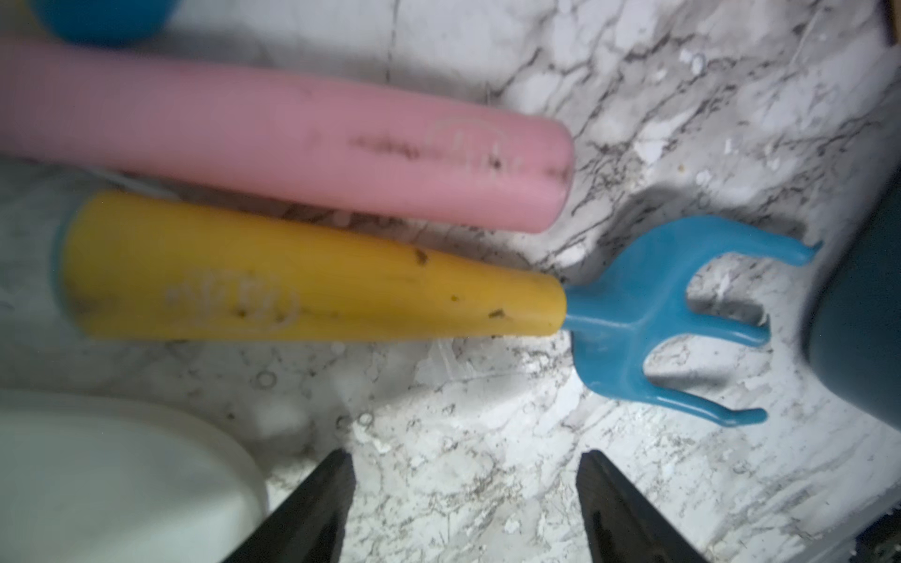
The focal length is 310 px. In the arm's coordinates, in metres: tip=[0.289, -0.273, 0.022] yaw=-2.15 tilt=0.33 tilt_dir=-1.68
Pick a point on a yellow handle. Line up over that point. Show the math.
Yellow handle: at (220, 288)
Going straight down, the gripper lands at: (448, 431)
Offset right in the image ≈ -0.047 m
Offset up in the image ≈ 0.060 m
Image right, in the arm's axes = (cos(yaw), sin(yaw)) = (cos(-2.15), sin(-2.15)) = (-0.547, -0.837)
Image up, in the arm's axes = (-sin(yaw), cos(yaw)) = (0.837, -0.547)
Move = offset right * image right + offset up * image up = -0.047 * (-0.547, -0.837) + 0.060 * (0.837, -0.547) = (0.076, 0.007) m
Goal = tip + move = (0.289, -0.273) + (0.076, 0.007) = (0.365, -0.266) m
Distance to move = sqrt(0.076^2 + 0.007^2) = 0.076 m
Lined up before the move (within 0.02 m)? 0.076 >= 0.02, so no
